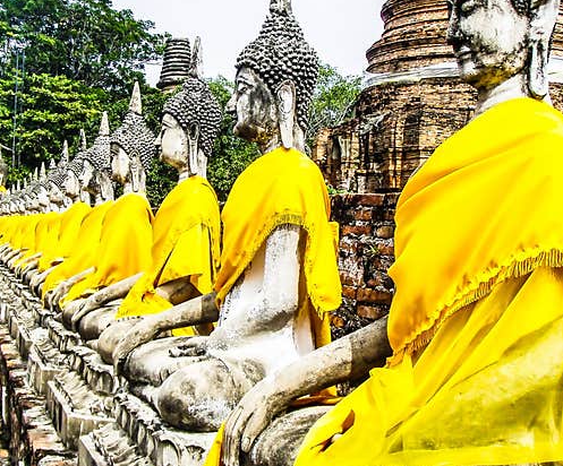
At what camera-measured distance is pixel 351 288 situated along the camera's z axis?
6.78m

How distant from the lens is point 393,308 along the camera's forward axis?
2218 millimetres

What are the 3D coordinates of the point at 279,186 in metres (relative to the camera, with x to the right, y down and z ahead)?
(-0.01, -0.17, 3.14)

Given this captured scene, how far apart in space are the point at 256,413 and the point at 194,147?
103 inches

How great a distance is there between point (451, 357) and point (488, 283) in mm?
192

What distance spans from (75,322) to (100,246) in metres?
1.07

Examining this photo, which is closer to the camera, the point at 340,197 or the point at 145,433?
the point at 145,433

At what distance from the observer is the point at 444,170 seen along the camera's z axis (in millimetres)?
2212

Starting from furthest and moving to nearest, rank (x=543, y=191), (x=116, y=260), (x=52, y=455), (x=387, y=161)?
(x=387, y=161)
(x=116, y=260)
(x=52, y=455)
(x=543, y=191)

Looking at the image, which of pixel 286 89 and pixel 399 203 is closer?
pixel 399 203

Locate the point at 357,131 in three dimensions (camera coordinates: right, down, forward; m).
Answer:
(0.92, -1.24, 10.82)

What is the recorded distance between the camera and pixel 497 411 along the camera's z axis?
75.3 inches

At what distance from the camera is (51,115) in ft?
97.4

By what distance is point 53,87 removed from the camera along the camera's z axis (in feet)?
99.7

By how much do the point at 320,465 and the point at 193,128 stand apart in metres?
3.08

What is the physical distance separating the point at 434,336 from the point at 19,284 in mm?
8909

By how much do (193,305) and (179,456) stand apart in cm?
105

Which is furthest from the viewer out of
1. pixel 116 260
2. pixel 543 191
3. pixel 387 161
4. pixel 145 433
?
pixel 387 161

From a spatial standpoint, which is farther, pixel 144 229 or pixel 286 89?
pixel 144 229

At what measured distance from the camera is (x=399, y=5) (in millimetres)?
11924

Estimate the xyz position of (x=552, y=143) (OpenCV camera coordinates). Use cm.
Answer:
(62, -21, 205)

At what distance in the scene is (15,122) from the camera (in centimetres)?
2992

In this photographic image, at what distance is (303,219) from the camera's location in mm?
3133
